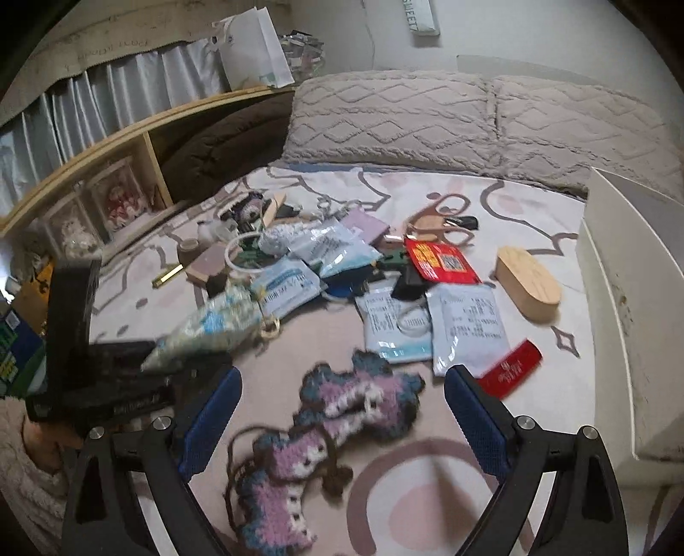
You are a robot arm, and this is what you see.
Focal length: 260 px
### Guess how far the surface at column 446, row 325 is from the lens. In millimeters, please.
185 millimeters

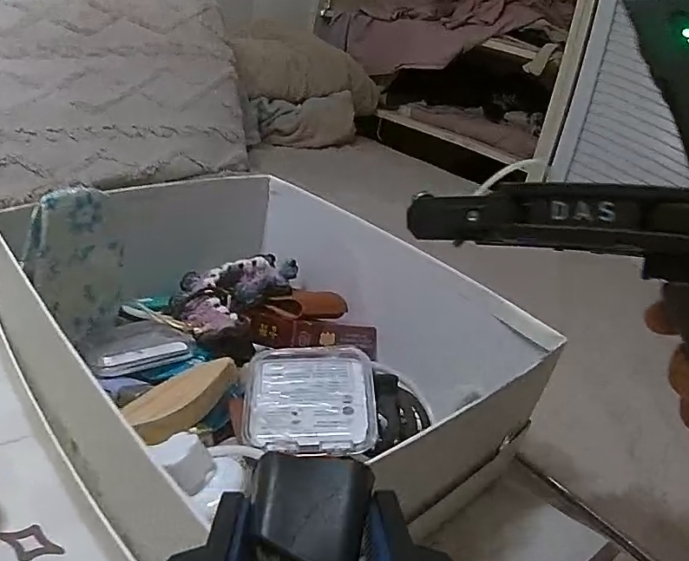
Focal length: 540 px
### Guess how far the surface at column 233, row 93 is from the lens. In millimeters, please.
922 millimeters

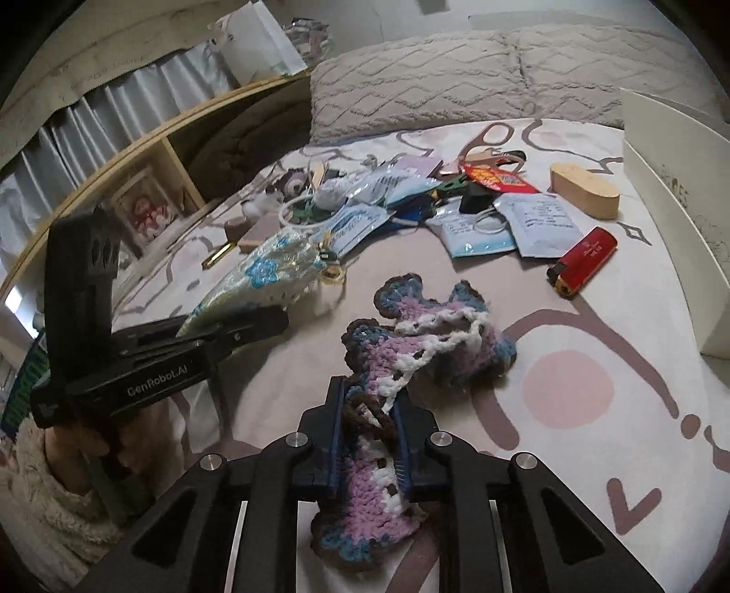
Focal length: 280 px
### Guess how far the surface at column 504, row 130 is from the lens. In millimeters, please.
357 millimeters

